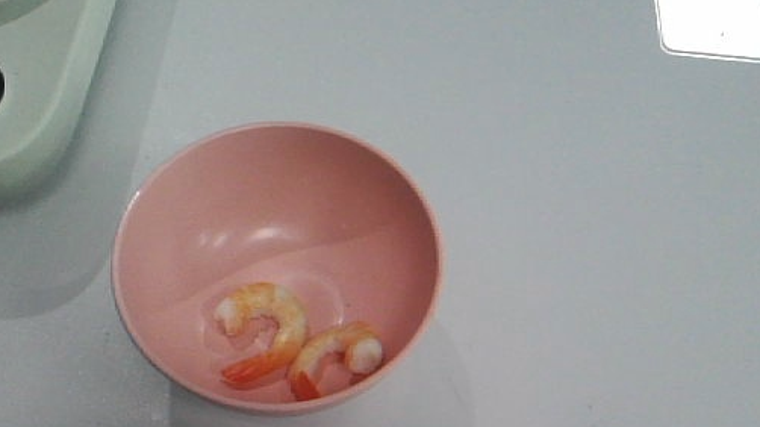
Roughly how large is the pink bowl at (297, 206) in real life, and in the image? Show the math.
Actual size ≈ 13.2 cm
Edges: (135, 195), (418, 337)
Apparent size = sqrt((418 - 135)^2 + (337 - 195)^2) = 317 px
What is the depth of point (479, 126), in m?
0.410
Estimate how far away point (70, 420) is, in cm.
33.2
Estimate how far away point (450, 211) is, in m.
0.386
